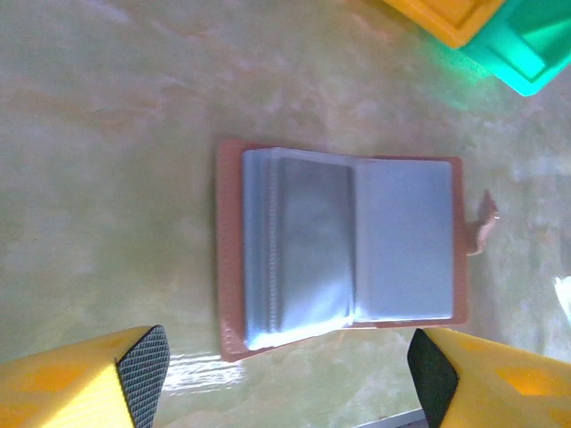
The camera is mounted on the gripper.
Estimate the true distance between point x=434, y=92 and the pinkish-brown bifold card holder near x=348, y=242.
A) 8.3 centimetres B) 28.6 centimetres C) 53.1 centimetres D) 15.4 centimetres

D)

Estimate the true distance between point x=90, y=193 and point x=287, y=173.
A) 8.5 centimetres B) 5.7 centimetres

A)

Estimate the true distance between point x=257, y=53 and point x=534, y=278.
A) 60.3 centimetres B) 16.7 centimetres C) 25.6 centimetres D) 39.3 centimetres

D)

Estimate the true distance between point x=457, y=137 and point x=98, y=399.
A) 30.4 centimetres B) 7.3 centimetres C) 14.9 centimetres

A)

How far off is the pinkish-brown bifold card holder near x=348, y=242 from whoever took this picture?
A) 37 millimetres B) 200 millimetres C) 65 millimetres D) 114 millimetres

B)

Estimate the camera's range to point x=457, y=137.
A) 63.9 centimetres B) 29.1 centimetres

B)

